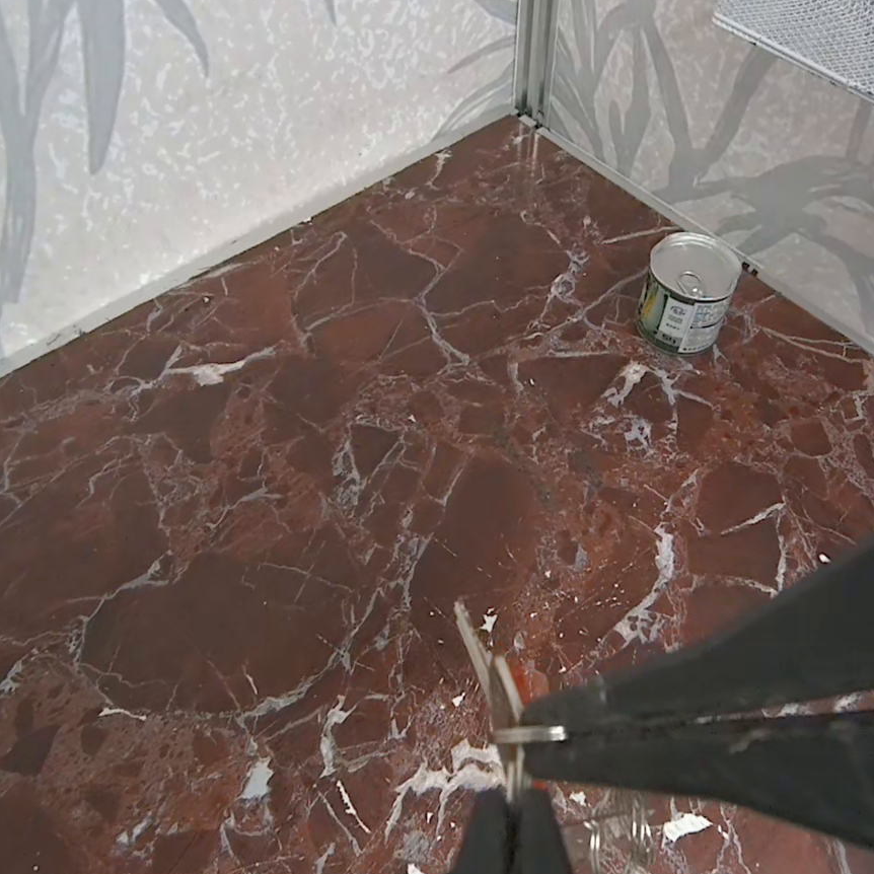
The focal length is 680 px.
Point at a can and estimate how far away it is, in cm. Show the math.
Position in the image: (697, 268)
Opposite edges: (647, 278), (727, 308)
Size in the image = √((727 − 647)² + (308 − 278)²) = 85 px
Actual size ≈ 6.8 cm
Distance = focal length × actual size ÷ size in the image = 680 × 6.8 ÷ 85 = 54.4 cm
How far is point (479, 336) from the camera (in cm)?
58.5
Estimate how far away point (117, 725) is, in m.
0.399
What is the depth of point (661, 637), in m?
0.448
